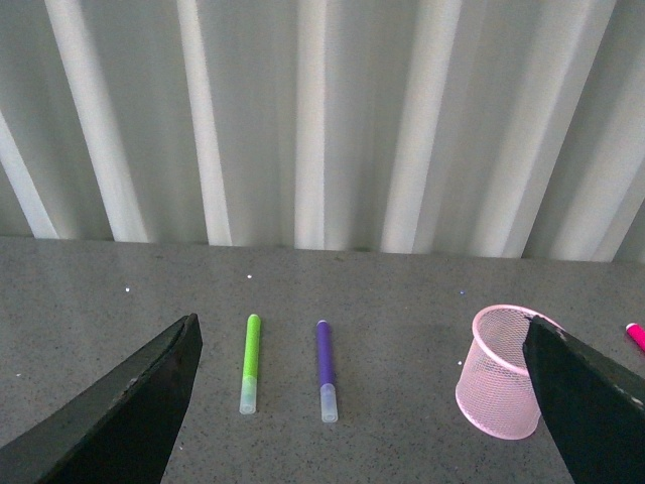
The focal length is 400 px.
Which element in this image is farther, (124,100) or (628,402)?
(124,100)

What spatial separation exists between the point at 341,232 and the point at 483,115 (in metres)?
0.273

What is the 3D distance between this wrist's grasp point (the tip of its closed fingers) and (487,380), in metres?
0.307

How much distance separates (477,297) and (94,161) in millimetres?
594

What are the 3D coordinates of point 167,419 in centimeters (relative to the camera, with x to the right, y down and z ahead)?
(-3.2, 3.6, 8.3)

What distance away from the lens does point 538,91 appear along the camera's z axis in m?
0.534

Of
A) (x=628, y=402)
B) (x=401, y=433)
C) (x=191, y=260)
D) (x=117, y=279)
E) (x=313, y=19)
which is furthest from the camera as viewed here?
(x=191, y=260)

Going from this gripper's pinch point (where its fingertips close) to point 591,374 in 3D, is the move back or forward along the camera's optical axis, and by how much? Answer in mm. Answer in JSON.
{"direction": "back", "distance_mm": 24}

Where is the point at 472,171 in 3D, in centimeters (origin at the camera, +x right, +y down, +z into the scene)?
(23.4, -11.9, 62.5)

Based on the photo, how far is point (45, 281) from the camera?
1.865 ft

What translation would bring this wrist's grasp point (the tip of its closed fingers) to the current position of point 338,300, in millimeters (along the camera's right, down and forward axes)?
(13, 52, 454)

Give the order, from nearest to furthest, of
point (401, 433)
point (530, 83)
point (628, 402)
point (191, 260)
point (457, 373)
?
point (628, 402)
point (401, 433)
point (457, 373)
point (530, 83)
point (191, 260)

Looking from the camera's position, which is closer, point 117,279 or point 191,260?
point 117,279

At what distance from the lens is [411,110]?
0.549 meters

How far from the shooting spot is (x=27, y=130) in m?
0.567

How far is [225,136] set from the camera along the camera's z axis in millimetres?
559

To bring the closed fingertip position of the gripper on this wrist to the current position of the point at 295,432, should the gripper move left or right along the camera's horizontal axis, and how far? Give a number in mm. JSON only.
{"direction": "left", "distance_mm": 34}

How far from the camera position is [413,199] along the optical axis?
0.614 m

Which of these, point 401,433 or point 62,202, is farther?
point 62,202

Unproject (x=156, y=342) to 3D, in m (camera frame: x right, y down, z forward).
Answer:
(-0.035, 0.020, 0.085)

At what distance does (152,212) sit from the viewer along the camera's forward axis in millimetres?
652

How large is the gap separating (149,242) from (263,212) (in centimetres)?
19.6

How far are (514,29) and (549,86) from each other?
0.086m

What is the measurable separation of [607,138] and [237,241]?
58.0 centimetres

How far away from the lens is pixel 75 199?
2.165ft

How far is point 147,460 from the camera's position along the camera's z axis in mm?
77

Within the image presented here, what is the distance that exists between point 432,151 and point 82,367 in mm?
516
